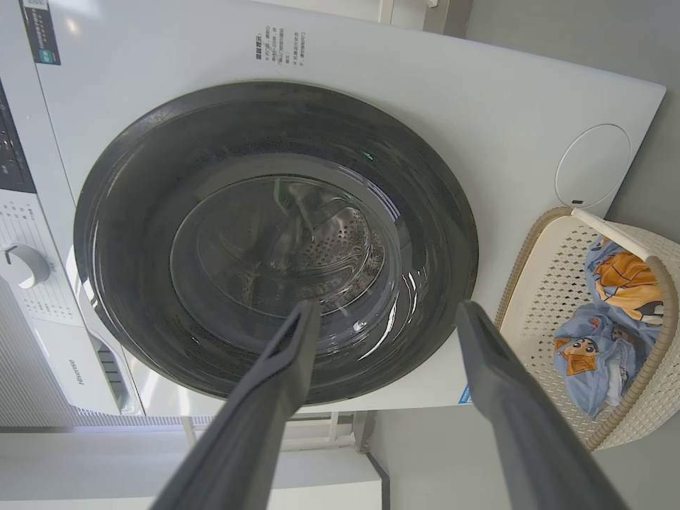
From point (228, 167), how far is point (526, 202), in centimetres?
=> 35.3 centimetres
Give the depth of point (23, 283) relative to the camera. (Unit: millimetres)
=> 456 millimetres
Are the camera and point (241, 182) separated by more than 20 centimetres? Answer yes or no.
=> yes
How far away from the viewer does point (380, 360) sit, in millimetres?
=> 512 millimetres
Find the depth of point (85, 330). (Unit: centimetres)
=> 50.3 centimetres
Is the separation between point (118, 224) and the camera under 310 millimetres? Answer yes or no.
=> no
